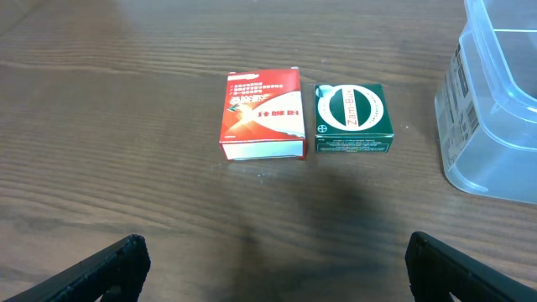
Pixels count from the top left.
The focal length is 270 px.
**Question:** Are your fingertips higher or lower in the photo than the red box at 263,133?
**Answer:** lower

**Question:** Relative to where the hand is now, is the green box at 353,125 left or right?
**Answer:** right

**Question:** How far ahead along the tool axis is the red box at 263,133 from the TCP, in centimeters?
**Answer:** 13.9 cm

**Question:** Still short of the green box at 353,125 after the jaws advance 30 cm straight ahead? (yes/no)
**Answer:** no

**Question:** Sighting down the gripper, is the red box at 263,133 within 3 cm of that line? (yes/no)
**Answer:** yes

